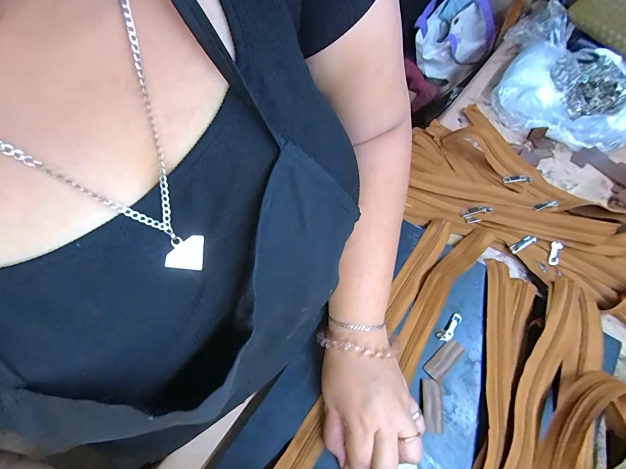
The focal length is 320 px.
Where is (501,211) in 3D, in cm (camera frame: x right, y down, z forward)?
(26.0, -3.2, 44.0)

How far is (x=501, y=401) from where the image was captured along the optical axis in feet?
1.09

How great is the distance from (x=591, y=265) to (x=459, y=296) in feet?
0.60

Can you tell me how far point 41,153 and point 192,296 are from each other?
0.10 meters

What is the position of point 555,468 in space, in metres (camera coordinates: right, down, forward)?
(0.228, 0.220, 0.300)

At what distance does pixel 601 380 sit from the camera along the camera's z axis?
12.42 inches

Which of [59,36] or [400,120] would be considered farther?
[400,120]

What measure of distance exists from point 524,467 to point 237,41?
42.6 centimetres

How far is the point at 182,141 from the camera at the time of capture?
0.17 meters

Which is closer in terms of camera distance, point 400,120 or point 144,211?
point 144,211

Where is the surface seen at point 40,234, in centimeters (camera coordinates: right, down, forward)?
(-12.4, 0.0, 14.5)

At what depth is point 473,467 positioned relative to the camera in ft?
1.01

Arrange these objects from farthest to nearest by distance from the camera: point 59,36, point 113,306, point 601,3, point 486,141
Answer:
point 601,3
point 486,141
point 113,306
point 59,36

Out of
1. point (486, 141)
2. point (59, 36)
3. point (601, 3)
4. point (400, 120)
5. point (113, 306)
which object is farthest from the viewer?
point (601, 3)

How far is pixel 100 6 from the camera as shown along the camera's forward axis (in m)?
0.14

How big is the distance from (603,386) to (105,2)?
0.48m

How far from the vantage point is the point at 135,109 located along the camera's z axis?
15.6 cm

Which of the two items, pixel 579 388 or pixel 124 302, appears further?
pixel 579 388

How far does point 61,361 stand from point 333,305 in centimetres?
22.1

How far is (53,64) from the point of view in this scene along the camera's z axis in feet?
0.46

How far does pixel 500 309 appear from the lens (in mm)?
373

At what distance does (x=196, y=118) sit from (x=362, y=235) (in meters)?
0.19

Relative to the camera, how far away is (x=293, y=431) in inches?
12.59
